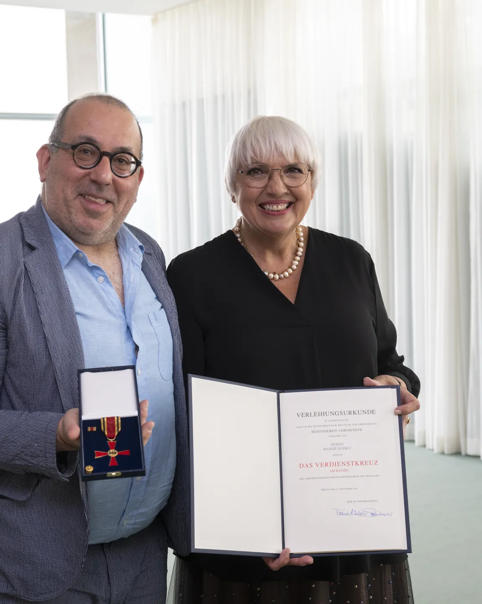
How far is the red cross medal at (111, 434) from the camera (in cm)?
111.4
